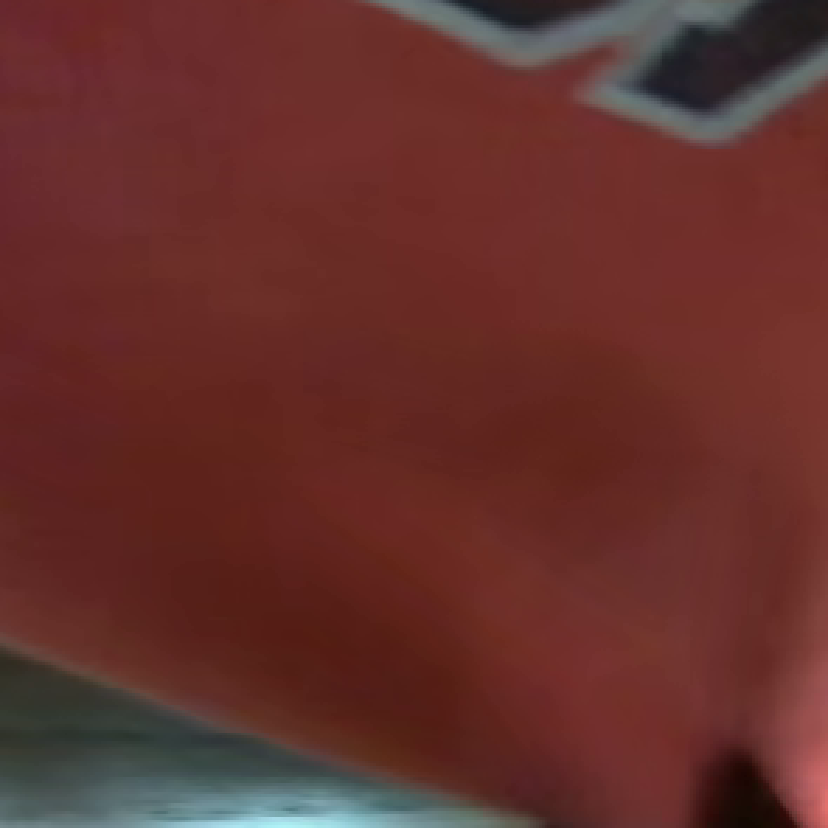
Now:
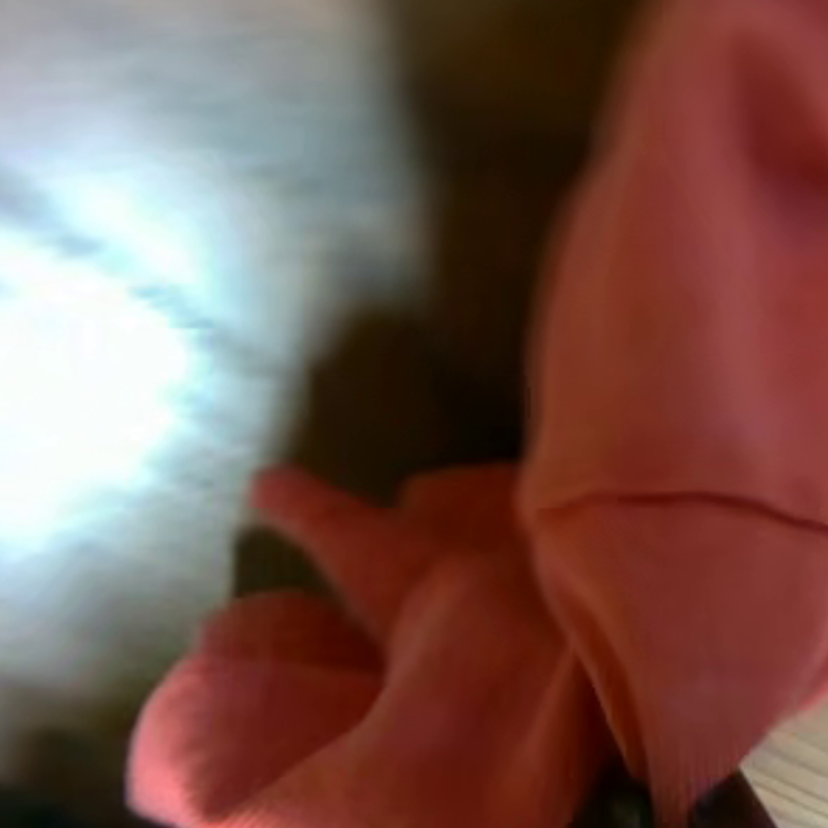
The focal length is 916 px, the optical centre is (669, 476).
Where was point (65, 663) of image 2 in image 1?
out of view
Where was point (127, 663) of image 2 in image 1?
out of view
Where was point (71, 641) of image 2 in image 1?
out of view
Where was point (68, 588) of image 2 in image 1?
out of view
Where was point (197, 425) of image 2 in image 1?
out of view
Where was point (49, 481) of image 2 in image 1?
out of view
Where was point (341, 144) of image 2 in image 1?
out of view
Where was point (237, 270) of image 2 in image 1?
out of view
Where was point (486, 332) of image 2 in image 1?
out of view
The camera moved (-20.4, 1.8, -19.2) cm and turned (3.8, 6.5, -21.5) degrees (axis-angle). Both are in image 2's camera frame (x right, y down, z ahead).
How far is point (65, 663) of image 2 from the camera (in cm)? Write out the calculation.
In image 1: out of view, so can't triangulate
Depth ≈ 19.0 cm
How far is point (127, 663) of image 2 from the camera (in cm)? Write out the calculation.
In image 1: out of view, so can't triangulate
Depth ≈ 19.4 cm
